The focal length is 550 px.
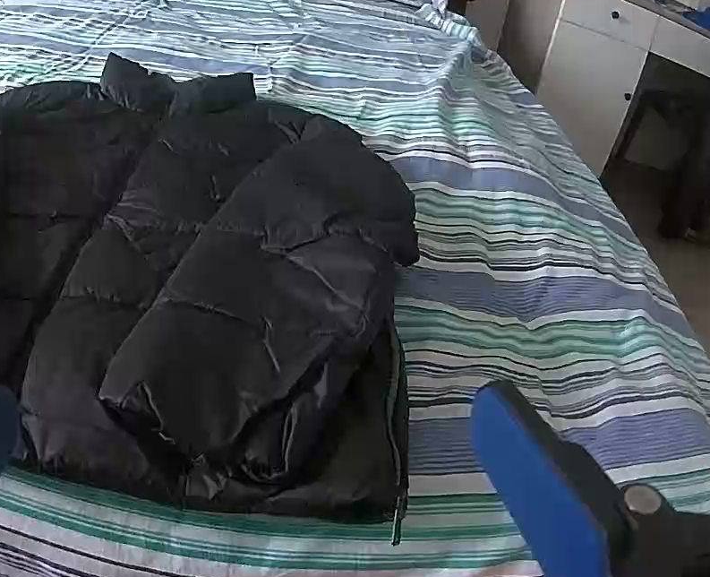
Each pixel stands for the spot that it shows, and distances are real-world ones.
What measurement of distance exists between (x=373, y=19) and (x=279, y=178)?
956mm

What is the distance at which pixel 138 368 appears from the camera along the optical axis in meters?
0.278

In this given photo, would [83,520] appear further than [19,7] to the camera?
No

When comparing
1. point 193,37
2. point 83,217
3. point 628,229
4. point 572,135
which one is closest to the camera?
point 83,217

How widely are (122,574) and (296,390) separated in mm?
150

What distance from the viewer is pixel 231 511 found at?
27.6 centimetres

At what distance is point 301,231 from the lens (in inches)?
15.88

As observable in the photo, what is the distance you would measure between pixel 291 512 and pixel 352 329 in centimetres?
11.4

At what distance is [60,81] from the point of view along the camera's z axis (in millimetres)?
617

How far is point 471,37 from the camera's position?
4.157 feet

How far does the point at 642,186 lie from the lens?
2.076 metres

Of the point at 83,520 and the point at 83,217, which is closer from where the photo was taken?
the point at 83,520

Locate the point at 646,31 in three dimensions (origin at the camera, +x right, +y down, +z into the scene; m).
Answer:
(1.055, -0.815, 1.552)

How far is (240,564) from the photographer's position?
28.2 centimetres

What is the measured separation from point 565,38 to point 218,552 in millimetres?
1790

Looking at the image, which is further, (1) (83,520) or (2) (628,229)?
(2) (628,229)

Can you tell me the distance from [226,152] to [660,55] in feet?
5.747

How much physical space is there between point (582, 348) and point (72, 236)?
46.3 centimetres

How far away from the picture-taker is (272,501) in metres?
0.273

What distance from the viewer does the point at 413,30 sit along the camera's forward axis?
48.79 inches

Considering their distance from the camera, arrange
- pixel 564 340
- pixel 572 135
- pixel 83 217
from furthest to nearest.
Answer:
pixel 572 135 > pixel 564 340 > pixel 83 217

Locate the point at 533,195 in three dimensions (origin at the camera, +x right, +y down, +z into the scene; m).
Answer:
(0.234, -0.112, 0.680)

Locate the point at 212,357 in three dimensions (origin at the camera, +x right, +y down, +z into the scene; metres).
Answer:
(-0.078, 0.039, 0.297)
